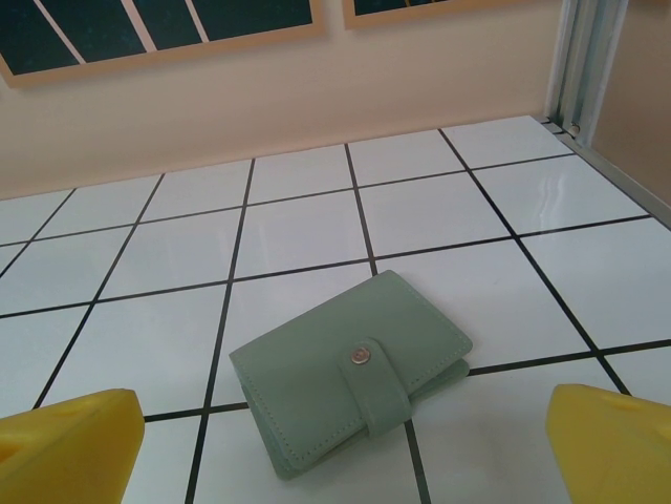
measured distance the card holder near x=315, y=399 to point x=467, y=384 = 7.5 cm
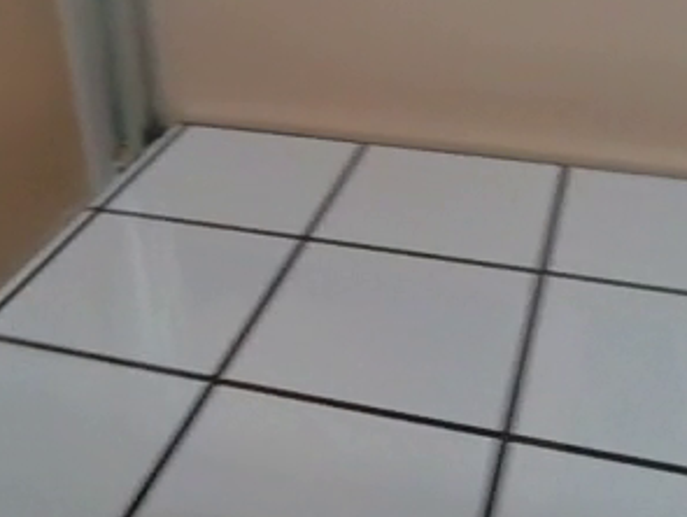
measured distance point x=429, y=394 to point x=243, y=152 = 20.7 cm
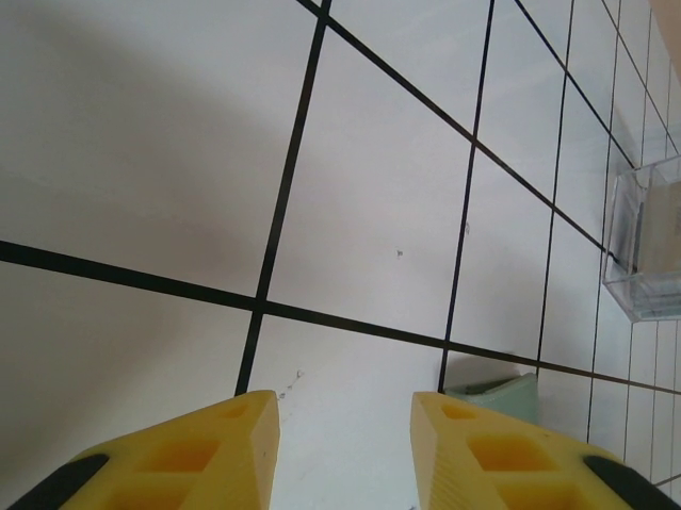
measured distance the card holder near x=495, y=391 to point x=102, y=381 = 17.8 cm
